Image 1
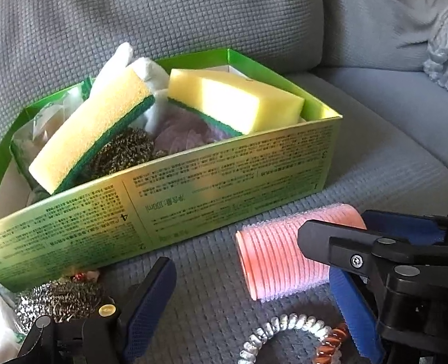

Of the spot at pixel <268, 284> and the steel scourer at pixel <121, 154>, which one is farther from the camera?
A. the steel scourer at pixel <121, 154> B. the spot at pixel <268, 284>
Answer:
A
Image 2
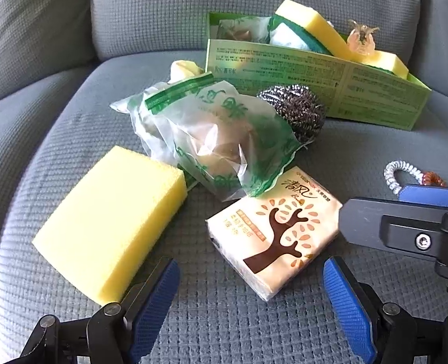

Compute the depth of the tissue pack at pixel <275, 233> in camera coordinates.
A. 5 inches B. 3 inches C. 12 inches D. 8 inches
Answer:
A
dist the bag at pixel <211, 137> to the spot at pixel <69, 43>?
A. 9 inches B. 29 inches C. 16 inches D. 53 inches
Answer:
C
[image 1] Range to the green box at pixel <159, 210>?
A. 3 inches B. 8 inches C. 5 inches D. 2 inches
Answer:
C
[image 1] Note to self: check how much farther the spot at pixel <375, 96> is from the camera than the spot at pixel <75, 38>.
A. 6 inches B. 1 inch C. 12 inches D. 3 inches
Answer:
A
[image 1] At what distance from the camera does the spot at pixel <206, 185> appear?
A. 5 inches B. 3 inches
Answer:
A
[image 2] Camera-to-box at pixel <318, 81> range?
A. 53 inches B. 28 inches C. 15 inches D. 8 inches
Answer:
D
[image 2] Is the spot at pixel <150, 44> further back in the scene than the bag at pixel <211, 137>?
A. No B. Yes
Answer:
B
